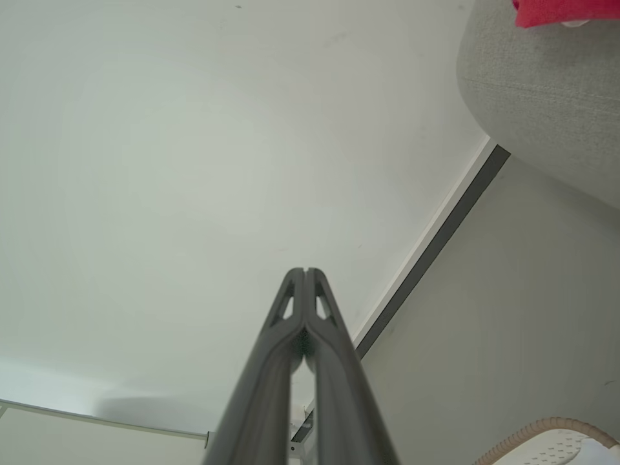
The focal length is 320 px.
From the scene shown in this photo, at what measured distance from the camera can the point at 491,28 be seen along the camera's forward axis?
298mm

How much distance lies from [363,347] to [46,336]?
0.877 metres

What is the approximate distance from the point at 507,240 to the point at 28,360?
1257 mm

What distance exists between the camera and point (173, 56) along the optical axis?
0.536 m

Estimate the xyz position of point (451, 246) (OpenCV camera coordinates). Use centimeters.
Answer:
(33.8, 3.4, 75.5)

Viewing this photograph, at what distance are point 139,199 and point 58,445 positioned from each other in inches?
24.54

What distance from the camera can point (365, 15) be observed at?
53.1 cm

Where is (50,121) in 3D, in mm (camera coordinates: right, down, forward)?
(-464, -198, 564)

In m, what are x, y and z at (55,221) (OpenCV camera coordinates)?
(-0.536, -0.024, 0.654)

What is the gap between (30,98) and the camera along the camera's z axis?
1.781 ft

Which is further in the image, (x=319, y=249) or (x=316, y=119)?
(x=319, y=249)

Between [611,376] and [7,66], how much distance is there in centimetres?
101.6

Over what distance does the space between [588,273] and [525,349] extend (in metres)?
0.153

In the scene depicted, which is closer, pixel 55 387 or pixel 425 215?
pixel 425 215

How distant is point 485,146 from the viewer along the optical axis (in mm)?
645

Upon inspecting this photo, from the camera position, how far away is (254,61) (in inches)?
21.64

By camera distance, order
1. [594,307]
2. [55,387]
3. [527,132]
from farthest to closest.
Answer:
[55,387] > [594,307] > [527,132]

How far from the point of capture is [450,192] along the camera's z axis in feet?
2.282

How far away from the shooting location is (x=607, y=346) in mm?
398

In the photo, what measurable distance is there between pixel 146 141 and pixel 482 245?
700mm

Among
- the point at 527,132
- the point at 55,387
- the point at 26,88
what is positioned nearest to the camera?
the point at 527,132

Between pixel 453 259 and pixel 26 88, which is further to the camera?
pixel 453 259

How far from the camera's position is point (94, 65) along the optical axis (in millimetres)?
531
